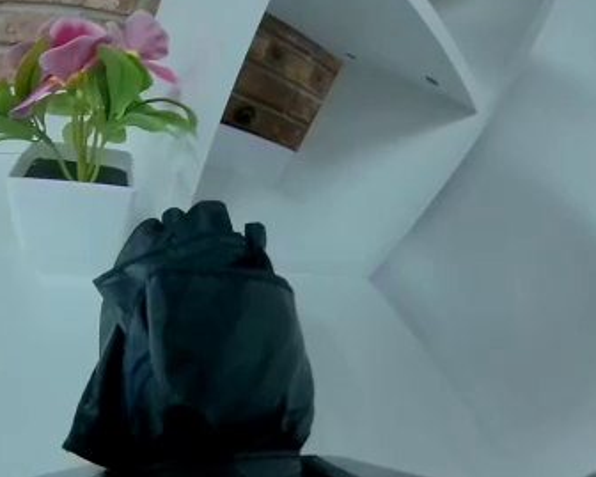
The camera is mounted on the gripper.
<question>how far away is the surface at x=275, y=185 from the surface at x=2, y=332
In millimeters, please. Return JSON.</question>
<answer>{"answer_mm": 426}</answer>
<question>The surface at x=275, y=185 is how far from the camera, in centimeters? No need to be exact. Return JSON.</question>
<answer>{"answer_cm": 47}</answer>
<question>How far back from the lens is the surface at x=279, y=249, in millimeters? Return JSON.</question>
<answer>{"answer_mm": 294}</answer>
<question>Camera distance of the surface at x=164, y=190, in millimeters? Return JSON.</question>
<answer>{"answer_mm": 157}</answer>
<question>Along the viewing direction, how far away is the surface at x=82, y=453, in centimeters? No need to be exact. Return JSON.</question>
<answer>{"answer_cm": 5}</answer>
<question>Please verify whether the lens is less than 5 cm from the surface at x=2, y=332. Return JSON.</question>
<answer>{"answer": false}</answer>
